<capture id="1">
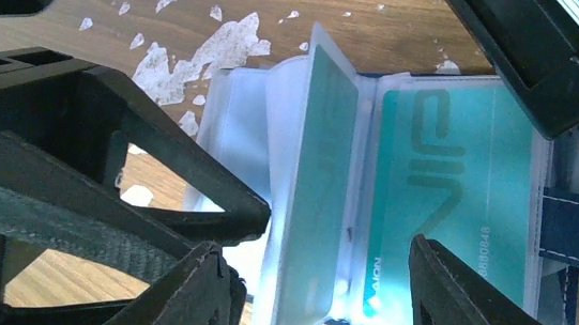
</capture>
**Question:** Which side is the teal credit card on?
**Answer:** Right.

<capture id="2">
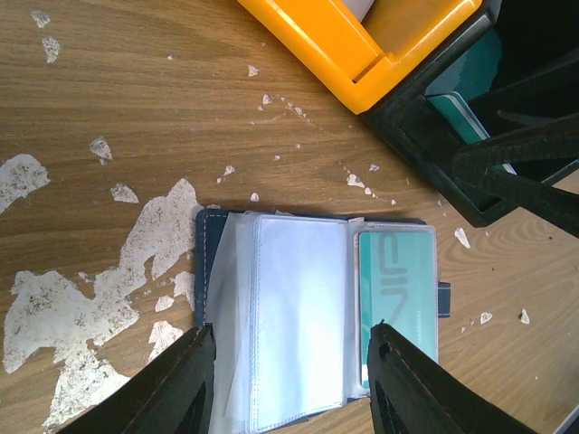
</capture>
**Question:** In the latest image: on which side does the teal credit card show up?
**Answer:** Right.

